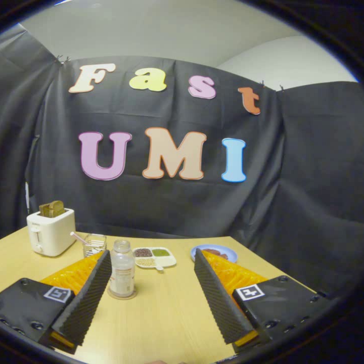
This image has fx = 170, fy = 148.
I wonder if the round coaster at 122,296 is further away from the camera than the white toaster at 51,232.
no
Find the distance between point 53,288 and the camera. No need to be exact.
Point 53,288 has a depth from the camera of 5 cm.
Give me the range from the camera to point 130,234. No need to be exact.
Along the camera's viewing axis, point 130,234 is 85 cm out.
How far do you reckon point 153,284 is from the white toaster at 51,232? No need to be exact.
The real-world distance between point 153,284 and the white toaster at 51,232 is approximately 38 cm.
